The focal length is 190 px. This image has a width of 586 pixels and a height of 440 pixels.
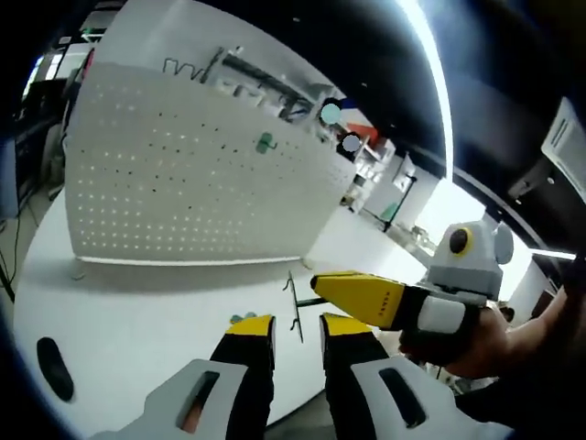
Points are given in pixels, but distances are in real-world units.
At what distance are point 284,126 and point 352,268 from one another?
26.15 inches

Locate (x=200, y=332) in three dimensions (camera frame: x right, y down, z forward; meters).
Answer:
(-0.172, 0.194, 0.281)

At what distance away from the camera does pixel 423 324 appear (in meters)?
0.082

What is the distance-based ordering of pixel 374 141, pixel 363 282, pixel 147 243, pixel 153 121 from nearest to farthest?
pixel 363 282 → pixel 153 121 → pixel 147 243 → pixel 374 141

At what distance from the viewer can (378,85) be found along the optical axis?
244.7 centimetres

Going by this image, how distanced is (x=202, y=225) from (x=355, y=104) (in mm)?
4249

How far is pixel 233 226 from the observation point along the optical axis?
0.428 metres

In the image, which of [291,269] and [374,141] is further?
[374,141]

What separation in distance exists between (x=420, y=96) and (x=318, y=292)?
3.502 m

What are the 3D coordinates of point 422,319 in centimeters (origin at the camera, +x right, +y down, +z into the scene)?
(7.2, 5.4, 8.4)

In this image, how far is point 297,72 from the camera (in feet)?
8.007

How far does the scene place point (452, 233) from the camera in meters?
0.135

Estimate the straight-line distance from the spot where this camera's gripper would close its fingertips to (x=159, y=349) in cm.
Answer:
27.5

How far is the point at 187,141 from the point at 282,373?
1.433 ft

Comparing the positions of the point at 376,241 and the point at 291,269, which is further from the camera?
the point at 376,241

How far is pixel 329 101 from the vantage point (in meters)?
2.469

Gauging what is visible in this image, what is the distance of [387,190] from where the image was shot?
15.934ft

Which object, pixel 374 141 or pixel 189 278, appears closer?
pixel 189 278

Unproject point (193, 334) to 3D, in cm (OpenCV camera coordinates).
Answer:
(-18.1, 19.4, 27.0)

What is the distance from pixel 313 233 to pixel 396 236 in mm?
2802

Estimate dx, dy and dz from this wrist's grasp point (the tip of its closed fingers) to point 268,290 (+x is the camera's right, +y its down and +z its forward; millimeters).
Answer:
(-66, 117, 349)

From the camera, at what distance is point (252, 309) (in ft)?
1.290

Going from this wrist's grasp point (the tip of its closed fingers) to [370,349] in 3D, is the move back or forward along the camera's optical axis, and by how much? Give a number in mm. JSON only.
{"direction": "back", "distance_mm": 59}

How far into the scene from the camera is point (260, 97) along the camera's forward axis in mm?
1854

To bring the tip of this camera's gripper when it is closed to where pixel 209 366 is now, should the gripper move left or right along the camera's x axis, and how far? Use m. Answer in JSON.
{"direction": "left", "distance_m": 0.031}

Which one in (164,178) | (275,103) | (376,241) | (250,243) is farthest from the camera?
(275,103)

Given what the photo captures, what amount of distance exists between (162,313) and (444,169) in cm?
589.5
